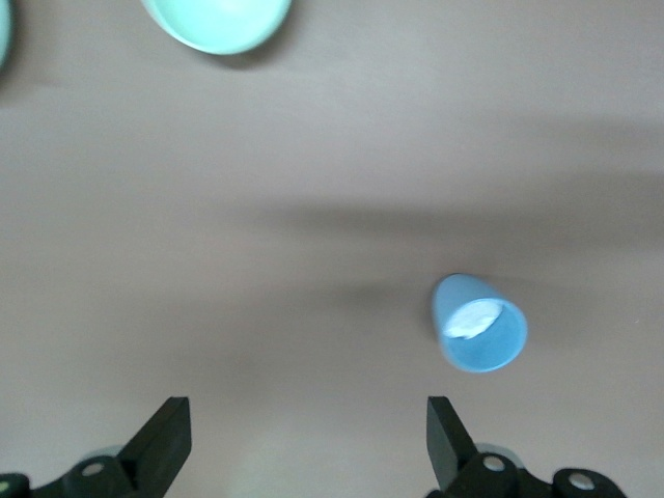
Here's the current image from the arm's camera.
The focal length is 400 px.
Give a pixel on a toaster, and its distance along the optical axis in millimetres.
No toaster in view, so I can't say.
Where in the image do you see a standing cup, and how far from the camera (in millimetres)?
[479, 323], 431 millimeters
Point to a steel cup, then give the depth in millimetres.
I can't find the steel cup in this picture.
